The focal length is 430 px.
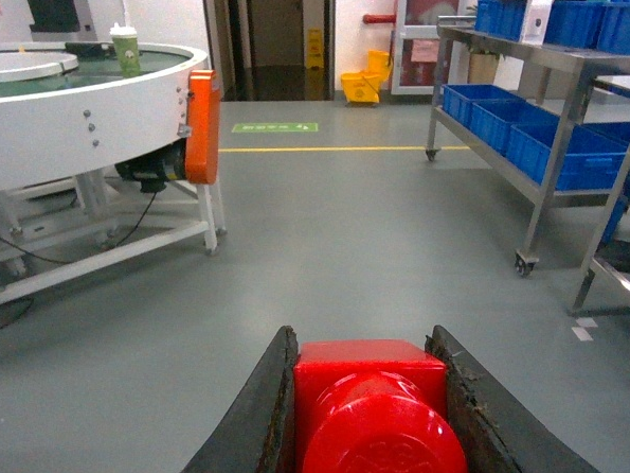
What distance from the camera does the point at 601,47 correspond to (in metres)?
1.747

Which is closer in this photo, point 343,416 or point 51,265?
point 343,416

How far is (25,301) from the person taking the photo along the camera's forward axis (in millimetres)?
1771

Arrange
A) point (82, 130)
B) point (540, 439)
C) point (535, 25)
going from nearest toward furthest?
point (540, 439), point (82, 130), point (535, 25)

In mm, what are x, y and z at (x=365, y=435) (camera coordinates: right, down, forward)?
(8, 31, 66)

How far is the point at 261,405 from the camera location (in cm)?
7.0

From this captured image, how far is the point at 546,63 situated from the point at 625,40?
30.2 cm

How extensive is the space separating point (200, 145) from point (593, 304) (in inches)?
67.06

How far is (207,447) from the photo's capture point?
0.204 feet

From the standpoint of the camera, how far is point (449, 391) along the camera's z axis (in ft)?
0.279

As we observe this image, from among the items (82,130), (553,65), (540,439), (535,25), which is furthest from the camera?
(535,25)

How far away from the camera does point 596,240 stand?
1491 millimetres

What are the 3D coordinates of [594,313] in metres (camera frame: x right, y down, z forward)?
(1.112, 0.307, 1.656)

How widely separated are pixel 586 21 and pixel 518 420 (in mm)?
2266

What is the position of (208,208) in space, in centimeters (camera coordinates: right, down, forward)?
(-49.1, -12.6, 196.4)

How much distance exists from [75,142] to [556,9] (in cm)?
207.8

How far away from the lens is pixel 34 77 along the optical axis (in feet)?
5.517

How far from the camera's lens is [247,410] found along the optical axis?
0.227 feet

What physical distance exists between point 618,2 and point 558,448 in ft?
7.085

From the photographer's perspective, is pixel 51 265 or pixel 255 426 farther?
pixel 51 265

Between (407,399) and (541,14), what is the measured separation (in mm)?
2319

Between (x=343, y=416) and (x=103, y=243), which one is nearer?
(x=343, y=416)

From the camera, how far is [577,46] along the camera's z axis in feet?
6.115
